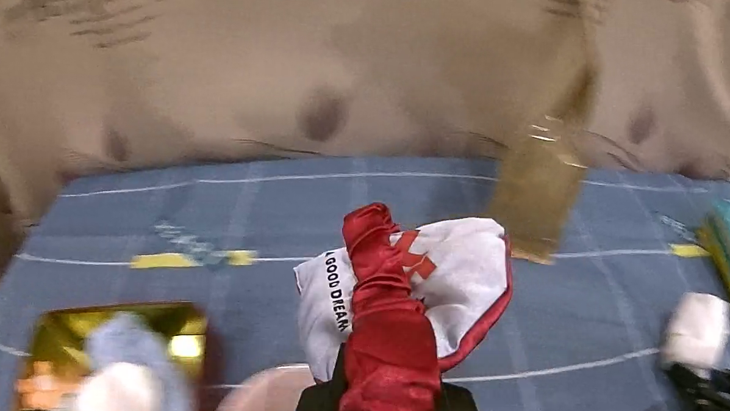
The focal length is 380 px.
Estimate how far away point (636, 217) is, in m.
0.393
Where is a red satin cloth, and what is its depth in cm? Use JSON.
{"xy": [390, 349], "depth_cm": 9.3}
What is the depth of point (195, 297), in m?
0.304
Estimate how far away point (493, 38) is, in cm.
35.1
